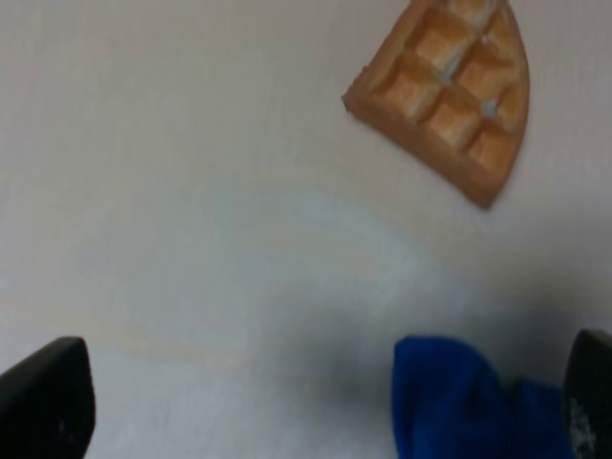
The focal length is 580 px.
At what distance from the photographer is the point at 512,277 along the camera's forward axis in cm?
30.4

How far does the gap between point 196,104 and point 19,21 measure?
0.299 ft

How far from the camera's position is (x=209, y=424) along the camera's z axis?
30.3cm

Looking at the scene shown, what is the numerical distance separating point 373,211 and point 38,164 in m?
0.167

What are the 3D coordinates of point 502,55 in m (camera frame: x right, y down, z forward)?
(0.085, -0.074, 0.254)

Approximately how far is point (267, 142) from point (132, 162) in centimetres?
6.7

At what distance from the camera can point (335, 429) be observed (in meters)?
0.307

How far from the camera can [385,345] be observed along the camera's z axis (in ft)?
0.998

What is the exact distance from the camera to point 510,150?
26.3 centimetres

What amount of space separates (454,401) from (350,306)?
6.7cm

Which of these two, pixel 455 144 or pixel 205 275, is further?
pixel 205 275

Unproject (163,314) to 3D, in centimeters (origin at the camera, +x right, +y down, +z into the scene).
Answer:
(-7.2, 4.5, 29.7)

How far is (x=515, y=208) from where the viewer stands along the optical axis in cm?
30.1

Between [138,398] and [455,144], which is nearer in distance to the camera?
[455,144]

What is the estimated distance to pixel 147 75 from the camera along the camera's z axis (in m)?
0.285

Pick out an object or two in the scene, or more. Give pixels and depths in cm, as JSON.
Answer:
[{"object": "blue cloth", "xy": [459, 403], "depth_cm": 27.5}, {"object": "toy waffle", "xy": [449, 91], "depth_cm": 25.3}]

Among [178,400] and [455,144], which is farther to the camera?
[178,400]

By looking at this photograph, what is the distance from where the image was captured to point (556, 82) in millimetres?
296
